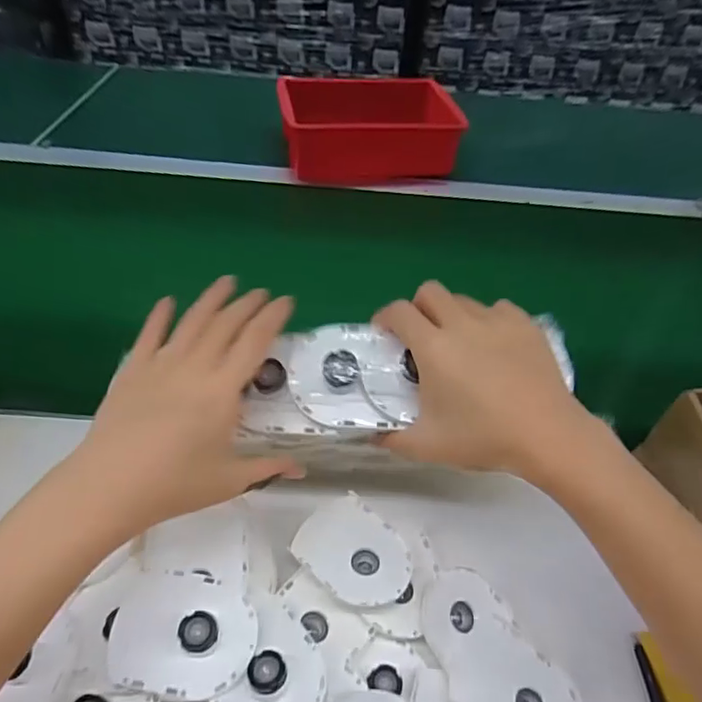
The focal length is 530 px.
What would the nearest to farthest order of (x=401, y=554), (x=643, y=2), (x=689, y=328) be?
(x=401, y=554)
(x=689, y=328)
(x=643, y=2)

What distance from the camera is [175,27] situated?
6.535 feet

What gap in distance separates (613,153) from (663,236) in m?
0.246

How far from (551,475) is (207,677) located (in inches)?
7.82

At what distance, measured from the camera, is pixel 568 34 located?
1.958 metres

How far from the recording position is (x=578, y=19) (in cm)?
192.3

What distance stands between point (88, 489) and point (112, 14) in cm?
230.2

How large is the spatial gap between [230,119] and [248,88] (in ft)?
0.232

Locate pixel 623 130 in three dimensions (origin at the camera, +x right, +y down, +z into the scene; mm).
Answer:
(495, -398, 986)

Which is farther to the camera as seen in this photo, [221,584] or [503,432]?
[221,584]

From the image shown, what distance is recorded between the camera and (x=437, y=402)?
0.260m

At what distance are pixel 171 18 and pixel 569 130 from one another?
1.607 meters

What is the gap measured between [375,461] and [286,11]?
6.655 feet

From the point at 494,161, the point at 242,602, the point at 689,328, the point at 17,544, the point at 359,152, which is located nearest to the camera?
the point at 17,544

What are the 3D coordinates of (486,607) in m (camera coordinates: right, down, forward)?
(0.085, 0.162, 0.330)

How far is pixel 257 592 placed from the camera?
308 millimetres

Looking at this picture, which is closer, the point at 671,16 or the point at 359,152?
the point at 359,152

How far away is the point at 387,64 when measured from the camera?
6.589ft

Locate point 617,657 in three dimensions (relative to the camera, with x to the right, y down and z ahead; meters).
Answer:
(0.161, 0.186, 0.316)

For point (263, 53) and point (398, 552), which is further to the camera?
point (263, 53)

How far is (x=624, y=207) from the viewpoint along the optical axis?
2.548 feet

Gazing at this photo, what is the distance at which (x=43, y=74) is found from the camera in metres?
2.019

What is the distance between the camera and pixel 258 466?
280mm
